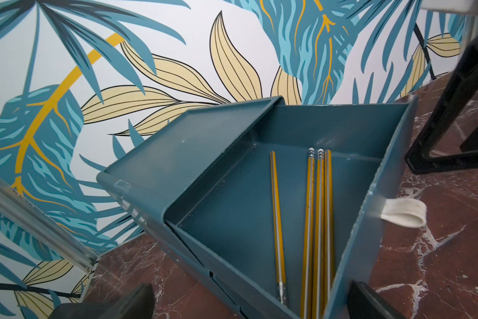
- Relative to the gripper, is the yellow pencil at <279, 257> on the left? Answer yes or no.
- No
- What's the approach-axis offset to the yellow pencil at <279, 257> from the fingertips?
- About 62 millimeters
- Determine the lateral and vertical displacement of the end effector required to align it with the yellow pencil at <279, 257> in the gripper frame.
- 25 millimeters to the right and 47 millimeters down
